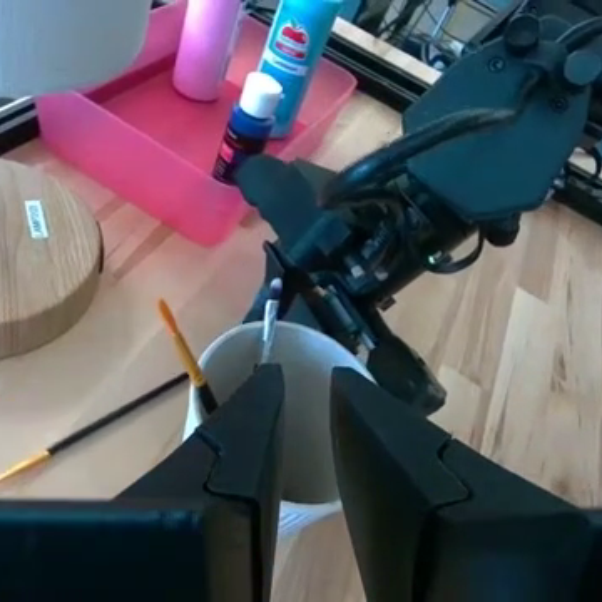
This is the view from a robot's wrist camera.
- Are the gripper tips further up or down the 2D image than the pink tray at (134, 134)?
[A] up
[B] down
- [B]
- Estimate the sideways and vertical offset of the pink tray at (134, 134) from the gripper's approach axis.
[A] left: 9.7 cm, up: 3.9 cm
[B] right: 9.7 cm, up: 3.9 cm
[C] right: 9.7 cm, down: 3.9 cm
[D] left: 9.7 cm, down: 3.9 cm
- [A]
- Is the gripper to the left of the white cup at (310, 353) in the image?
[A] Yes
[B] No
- [A]
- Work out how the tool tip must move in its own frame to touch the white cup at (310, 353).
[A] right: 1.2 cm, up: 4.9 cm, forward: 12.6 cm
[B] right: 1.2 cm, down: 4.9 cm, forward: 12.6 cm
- [B]
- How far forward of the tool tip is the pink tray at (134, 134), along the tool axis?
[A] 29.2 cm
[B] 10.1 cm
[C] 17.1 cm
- [A]
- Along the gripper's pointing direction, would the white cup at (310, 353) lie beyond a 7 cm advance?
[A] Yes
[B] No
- [A]
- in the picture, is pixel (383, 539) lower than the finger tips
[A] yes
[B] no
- [A]
